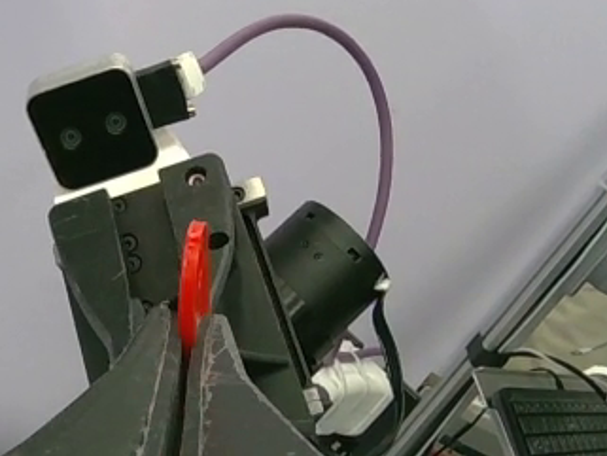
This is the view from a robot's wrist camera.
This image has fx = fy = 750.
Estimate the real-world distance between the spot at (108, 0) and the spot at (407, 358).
About 466 mm

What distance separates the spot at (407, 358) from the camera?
About 796 mm

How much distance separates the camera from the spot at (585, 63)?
About 698 mm

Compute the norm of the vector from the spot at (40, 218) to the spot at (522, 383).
About 512 mm

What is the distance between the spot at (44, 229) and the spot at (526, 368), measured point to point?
About 515 mm

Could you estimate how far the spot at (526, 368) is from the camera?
About 787 mm

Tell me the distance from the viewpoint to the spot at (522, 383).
About 761 mm

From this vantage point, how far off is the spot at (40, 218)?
About 738 mm

